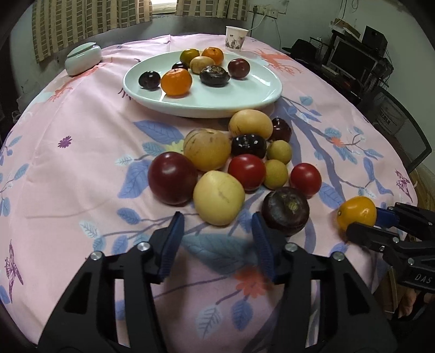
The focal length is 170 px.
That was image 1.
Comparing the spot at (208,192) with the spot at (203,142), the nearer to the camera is the spot at (208,192).
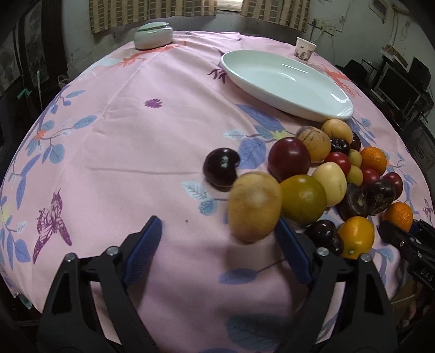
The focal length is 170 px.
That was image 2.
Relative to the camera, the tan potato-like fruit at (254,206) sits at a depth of 89 mm.
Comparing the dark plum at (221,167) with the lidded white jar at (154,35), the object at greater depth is the lidded white jar.
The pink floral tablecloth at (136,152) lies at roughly 153 mm from the camera.
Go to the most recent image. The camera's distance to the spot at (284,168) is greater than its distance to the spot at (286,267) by 35 mm.
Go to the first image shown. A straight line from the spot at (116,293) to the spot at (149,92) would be 253 mm long.
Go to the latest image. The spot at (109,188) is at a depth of 128 mm.
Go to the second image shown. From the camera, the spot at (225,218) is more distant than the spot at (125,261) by 60 mm.
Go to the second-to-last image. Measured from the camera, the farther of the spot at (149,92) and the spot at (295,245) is the spot at (149,92).
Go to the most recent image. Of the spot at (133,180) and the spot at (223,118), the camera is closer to the spot at (133,180).
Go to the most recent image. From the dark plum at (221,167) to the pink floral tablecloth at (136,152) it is 89 mm.
